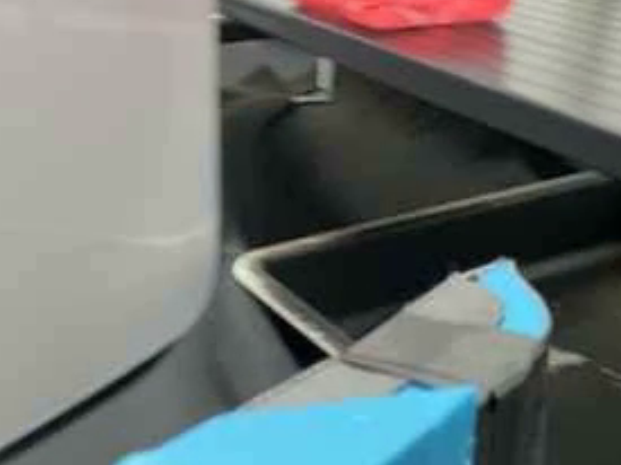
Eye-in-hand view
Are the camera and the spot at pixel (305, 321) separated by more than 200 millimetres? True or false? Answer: True
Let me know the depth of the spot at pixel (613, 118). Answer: 254 millimetres
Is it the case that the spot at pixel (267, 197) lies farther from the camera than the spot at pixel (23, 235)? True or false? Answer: True
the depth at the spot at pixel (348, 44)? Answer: 341 millimetres
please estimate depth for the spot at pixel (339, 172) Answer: 622 millimetres
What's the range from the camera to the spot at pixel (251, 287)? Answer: 402 millimetres
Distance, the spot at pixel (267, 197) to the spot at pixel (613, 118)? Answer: 344 millimetres
